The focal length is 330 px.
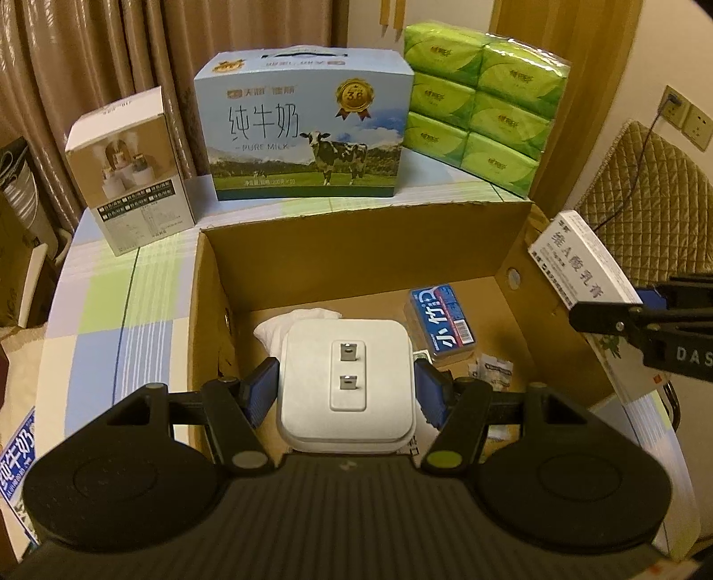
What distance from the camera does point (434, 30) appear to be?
402 mm

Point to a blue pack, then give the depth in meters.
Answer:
[441, 324], 0.332 meters

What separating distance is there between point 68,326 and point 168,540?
0.452 meters

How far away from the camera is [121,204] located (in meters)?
0.351

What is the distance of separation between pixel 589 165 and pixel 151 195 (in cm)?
108.1

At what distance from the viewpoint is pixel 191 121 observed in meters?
1.116

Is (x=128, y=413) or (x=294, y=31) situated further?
(x=294, y=31)

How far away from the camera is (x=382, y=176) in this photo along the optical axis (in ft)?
1.550

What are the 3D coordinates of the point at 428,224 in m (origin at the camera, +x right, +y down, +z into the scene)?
(0.078, -0.057, 0.311)

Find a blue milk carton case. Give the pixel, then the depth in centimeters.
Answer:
(308, 130), 40.2 centimeters

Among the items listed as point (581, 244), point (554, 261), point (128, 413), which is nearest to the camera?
point (128, 413)

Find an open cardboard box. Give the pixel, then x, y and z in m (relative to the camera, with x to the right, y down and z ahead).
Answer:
(357, 250), at (0.009, -0.032, 0.321)

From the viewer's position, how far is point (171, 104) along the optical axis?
1.006 m

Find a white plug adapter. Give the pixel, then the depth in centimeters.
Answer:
[348, 384], 13.2 centimeters

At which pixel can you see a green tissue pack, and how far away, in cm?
(486, 103), 44.7 cm

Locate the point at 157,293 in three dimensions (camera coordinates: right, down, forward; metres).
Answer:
(-0.239, 0.013, 0.372)

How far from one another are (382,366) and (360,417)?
0.024 m

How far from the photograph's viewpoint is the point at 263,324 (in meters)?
0.335

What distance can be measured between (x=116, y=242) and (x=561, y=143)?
0.993 m

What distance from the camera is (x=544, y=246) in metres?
0.188

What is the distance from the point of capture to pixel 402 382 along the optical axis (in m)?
0.133

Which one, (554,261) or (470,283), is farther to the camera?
(470,283)

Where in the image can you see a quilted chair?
(646, 201)
